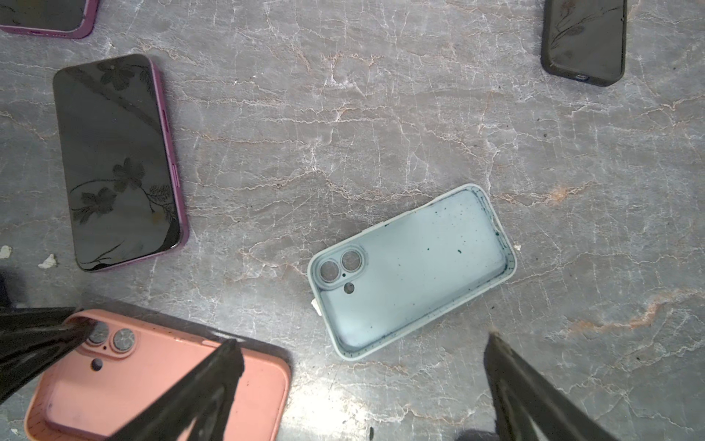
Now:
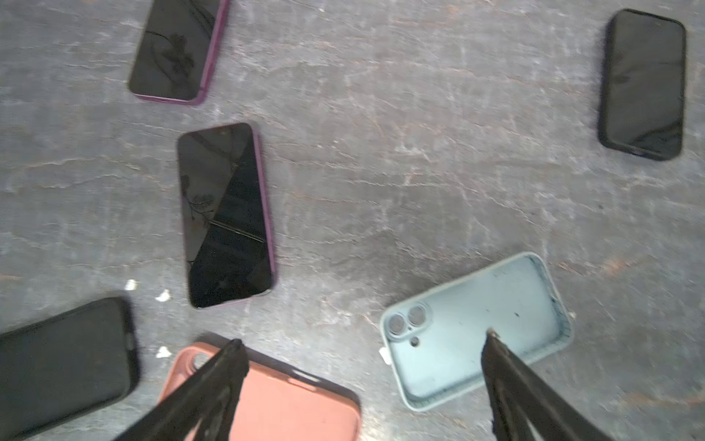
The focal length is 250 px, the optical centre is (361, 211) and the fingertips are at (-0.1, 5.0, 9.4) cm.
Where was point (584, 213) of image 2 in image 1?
[528, 143]
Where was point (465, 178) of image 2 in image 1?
[402, 112]
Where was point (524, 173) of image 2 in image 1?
[465, 104]
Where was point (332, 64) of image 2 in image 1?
out of view
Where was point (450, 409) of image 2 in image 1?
[391, 356]
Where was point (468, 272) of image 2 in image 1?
[407, 210]
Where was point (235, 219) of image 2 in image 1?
[133, 167]
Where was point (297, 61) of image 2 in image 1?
out of view
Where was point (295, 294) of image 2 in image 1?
[211, 248]
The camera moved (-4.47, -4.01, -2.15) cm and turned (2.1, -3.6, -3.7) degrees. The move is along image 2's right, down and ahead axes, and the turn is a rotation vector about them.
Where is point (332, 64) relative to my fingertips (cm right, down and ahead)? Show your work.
In image 1: out of view, so can't triangulate
Estimated depth ≈ 25.5 cm
Right of the camera ≈ -3.0 cm
Down from the camera ≈ -14.0 cm
From the fingertips = (right, down, depth) − fingertips = (-3.0, -14.0, 25.5) − (-0.1, 5.0, 9.4) = (-2.9, -19.0, 16.1) cm
If I closed now, would that point be between the fingertips? no
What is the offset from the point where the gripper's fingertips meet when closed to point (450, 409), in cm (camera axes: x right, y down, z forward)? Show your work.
In image 1: (391, 356)
Lens distortion: small
Without the rotation = (391, 356) rotated by (-2.1, 3.6, 3.7) degrees = (398, 372)
Disparity in x = 398 − 450 = -52 px
Pixels from centre = 398 − 361 = 37 px
Depth = (focal length × move right − pixels from centre × move ahead) ÷ disparity = (250 × (-4.47) − 37 × (-2.15)) ÷ (-52) = (-1117.5 − (-79.55)) ÷ (-52) = -1037.95 ÷ (-52) = 20.0 cm
Right of the camera ≈ 7.1 cm
Down from the camera ≈ 14.9 cm
From the fingertips = (right, down, depth) − fingertips = (7.1, 14.9, 20.0) − (-0.1, 5.0, 9.4) = (7.2, 9.9, 10.6) cm
If I closed now, would that point be between the fingertips? no
